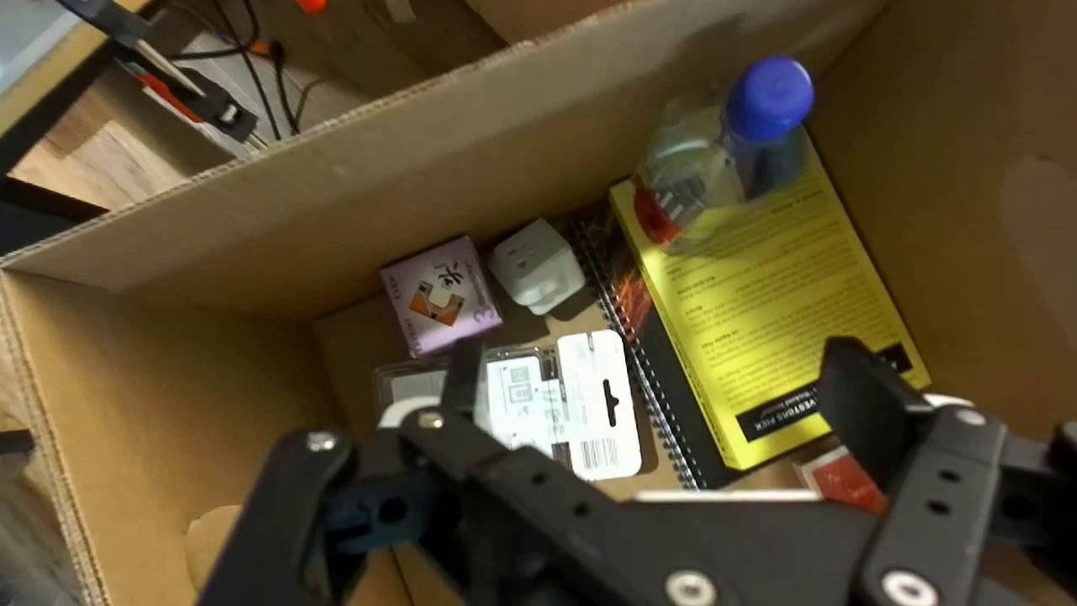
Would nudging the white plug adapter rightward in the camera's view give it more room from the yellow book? no
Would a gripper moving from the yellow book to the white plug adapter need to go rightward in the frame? no
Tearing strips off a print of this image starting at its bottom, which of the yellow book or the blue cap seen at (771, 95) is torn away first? the yellow book
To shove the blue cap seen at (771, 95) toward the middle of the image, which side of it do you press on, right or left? right
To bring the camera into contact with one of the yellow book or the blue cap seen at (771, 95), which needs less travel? the blue cap
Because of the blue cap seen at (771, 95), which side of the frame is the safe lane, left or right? left
